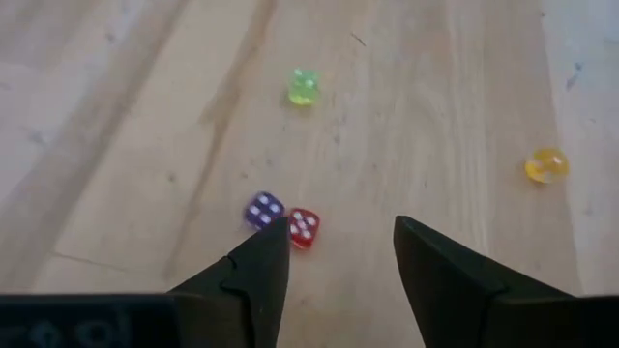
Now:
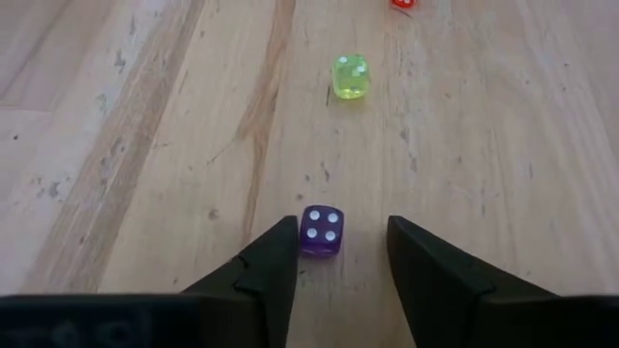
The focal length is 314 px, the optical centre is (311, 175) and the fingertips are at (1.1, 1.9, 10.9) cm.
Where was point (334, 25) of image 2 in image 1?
[300, 42]
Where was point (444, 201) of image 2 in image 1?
[356, 196]
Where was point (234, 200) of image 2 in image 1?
[191, 171]
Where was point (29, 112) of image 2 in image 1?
[25, 68]
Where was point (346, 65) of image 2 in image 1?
[301, 77]
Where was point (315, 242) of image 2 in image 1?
[255, 219]
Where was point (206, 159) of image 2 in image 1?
[173, 133]
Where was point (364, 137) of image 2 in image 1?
[305, 137]
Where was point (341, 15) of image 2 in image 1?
[308, 35]
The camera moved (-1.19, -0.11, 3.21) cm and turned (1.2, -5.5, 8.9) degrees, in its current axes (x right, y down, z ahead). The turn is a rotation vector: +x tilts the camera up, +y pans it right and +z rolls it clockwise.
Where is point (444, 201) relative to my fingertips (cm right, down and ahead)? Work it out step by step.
Same point in image 1: (356, 196)
Lens distortion: small
Without the rotation = (356, 196) rotated by (-1.2, 5.5, -8.9) degrees = (391, 193)
Parallax in x = 391 - 444 = -53 px
Pixels from centre = 391 - 311 = 80 px
Depth = (focal length * move right - pixels from centre * move ahead) / parallax = (314 * (-1.19) - 80 * 3.21) / (-53) = (-373.66 - 256.8) / (-53) = -630.46 / (-53) = 11.9 cm
Right of the camera = (x - centre x) * depth / focal length = (444 - 311) * 11.9 / 314 = 5.0 cm
Down from the camera = (y - centre y) * depth / focal length = (201 - 175) * 11.9 / 314 = 1.0 cm
From the fingertips = (right, down, depth) - fingertips = (5.0, 1.0, 11.9) - (1.1, 1.9, 10.9) = (3.9, -0.9, 1.0) cm
Would the fingertips close on that exact spot? maybe
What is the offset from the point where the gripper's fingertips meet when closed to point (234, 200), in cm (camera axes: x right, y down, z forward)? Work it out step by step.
Same point in image 1: (191, 171)
Lens distortion: small
Without the rotation = (191, 171) rotated by (-1.2, 5.5, -8.9) degrees = (226, 193)
Parallax in x = 226 - 234 = -8 px, too small to triangulate
Depth ≈ 11.5 cm
Right of the camera = (x - centre x) * depth / focal length = (234 - 311) * 11.5 / 314 = -2.8 cm
Down from the camera = (y - centre y) * depth / focal length = (200 - 175) * 11.5 / 314 = 0.9 cm
From the fingertips = (right, down, depth) - fingertips = (-2.8, 0.9, 11.5) - (1.1, 1.9, 10.9) = (-3.9, -1.0, 0.6) cm
Would the fingertips close on that exact spot? maybe
